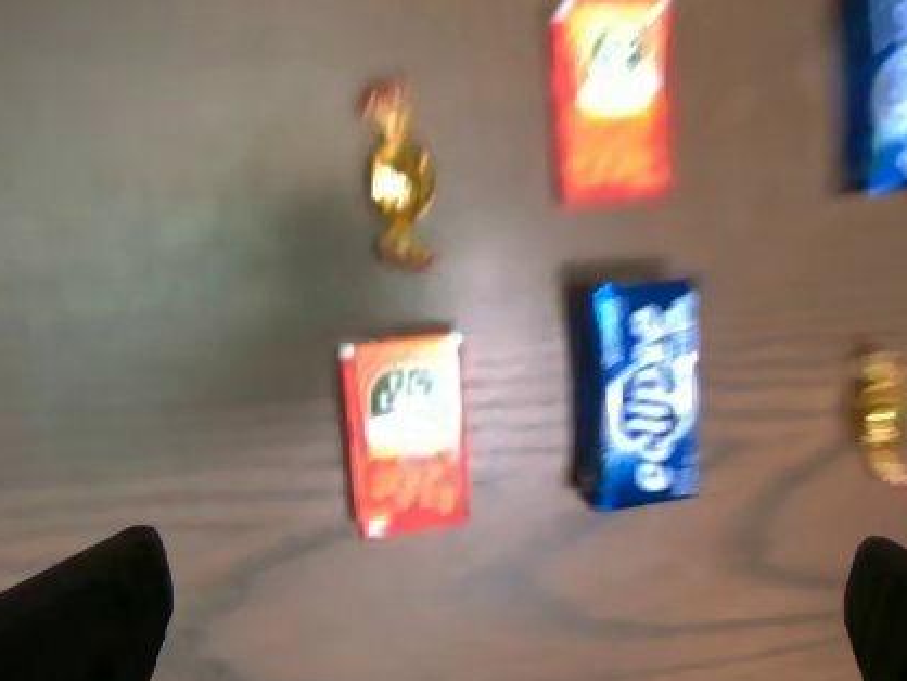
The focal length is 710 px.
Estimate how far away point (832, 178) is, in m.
0.272
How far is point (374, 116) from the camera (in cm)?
22.3
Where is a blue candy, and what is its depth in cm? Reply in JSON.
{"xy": [639, 387], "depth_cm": 22.8}
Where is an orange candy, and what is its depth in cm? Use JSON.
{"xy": [404, 430], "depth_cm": 22.5}
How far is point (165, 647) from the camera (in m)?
0.222
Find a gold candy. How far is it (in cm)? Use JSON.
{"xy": [395, 176], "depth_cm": 22.3}
